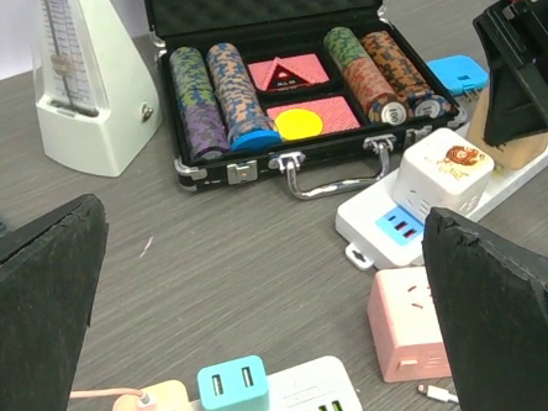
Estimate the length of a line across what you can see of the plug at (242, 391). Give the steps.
Real size ~ 4.0 cm
Edge pixels: (201, 402), (267, 385)
Apparent size = sqrt((267 - 201)**2 + (402 - 385)**2) = 68 px
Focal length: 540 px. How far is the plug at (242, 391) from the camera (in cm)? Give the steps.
Distance from the camera = focal length * real size / apparent size = 540 * 4.0 / 68 = 31.8 cm
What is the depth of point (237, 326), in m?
0.42
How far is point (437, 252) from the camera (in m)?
0.14
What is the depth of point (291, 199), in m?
0.51
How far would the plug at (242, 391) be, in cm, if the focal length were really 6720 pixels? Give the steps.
Distance from the camera = focal length * real size / apparent size = 6720 * 4.0 / 68 = 395.3 cm
